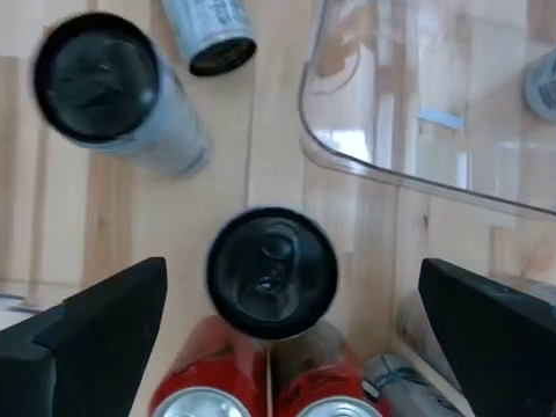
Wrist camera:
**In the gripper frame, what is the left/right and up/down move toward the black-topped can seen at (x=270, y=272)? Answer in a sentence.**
The alignment correction needed for the black-topped can seen at (x=270, y=272) in gripper coordinates is 6mm left and 21mm down.

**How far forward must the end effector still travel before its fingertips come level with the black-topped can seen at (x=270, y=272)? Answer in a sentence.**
Measured along the approach axis, the fingertips are short of the black-topped can seen at (x=270, y=272) by 39mm.

